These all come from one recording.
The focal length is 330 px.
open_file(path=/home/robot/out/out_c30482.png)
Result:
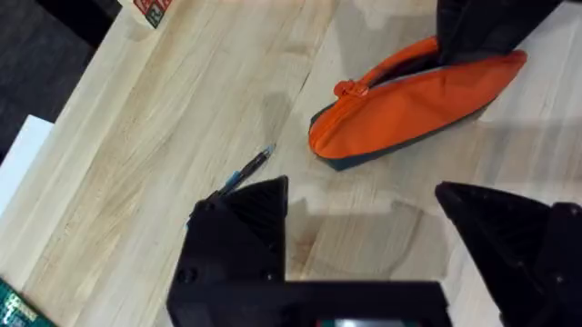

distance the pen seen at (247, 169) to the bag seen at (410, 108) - 0.199 meters.
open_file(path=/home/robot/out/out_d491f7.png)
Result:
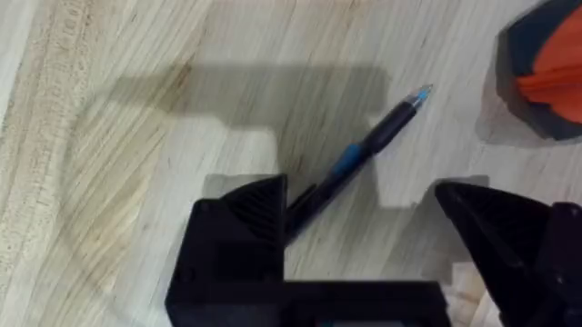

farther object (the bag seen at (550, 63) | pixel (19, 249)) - Pixel (19, 249).
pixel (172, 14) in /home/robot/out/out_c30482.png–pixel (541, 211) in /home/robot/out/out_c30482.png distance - 0.510 meters.
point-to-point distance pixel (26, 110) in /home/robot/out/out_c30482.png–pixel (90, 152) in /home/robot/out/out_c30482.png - 1.489 meters.
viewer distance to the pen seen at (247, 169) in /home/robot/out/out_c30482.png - 0.408 meters.
